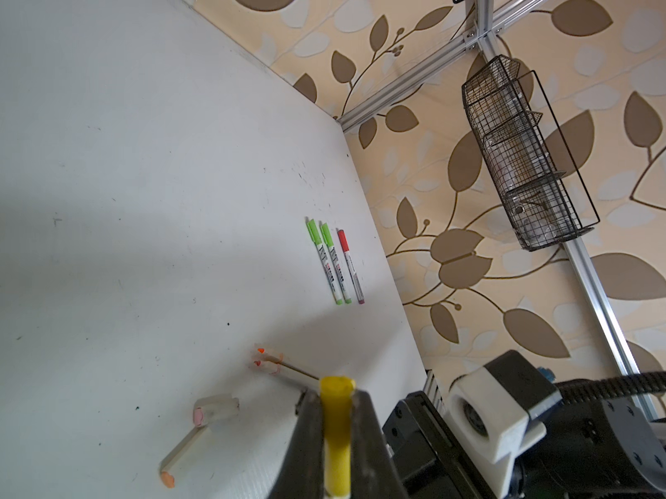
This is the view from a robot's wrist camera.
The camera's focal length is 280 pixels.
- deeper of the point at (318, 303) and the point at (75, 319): The point at (318, 303)
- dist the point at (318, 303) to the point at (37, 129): 0.33 meters
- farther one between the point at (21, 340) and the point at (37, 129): The point at (37, 129)
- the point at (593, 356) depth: 0.61 meters
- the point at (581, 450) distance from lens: 0.18 meters
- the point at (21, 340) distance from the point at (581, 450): 0.35 meters
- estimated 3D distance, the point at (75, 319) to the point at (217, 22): 0.48 meters
